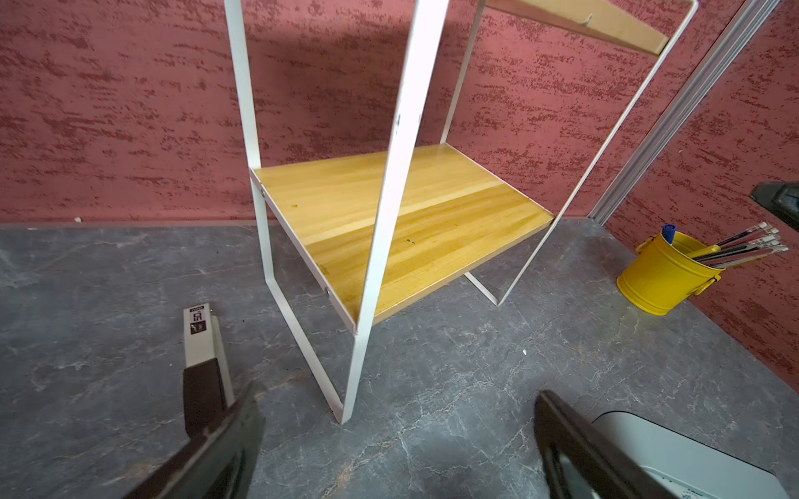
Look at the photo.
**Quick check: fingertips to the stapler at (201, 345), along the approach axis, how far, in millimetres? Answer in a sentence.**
Moving straight along its axis, the tool tip reaches the level of the stapler at (201, 345) after 134 millimetres.

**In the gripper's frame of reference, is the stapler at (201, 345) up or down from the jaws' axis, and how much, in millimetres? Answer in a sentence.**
The TCP, moving up or down in the gripper's own frame to center on the stapler at (201, 345), needs to go 108 millimetres down.

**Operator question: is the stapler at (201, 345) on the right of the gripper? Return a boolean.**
false

